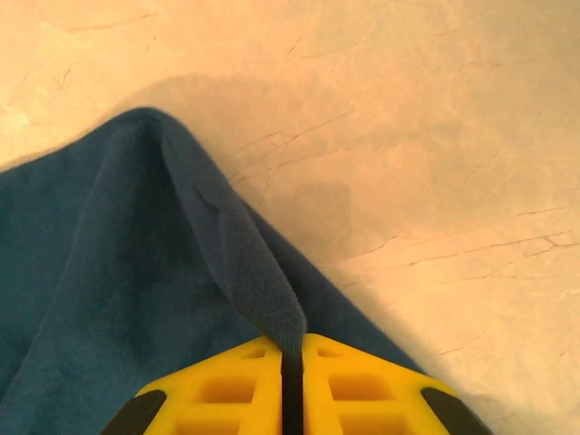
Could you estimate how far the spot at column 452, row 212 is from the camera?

0.127 metres

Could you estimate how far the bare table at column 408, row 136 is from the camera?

0.127 metres

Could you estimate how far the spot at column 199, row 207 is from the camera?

0.118 metres

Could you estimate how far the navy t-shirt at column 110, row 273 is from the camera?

0.123 metres

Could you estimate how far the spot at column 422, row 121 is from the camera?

0.127 metres

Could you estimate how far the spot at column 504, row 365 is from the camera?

0.126 metres

